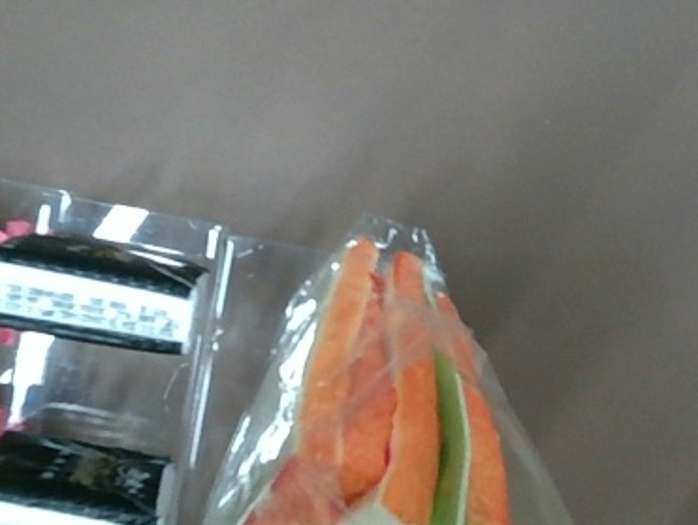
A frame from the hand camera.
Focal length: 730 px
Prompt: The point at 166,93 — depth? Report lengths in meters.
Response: around 0.383 m

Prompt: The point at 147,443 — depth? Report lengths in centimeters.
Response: around 38.6 cm

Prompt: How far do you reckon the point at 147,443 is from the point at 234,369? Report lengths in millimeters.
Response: around 137 mm

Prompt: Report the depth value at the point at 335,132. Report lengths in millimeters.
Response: around 391 mm

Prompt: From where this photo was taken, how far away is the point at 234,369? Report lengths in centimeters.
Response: around 27.8 cm

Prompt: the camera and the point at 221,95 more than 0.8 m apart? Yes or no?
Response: no

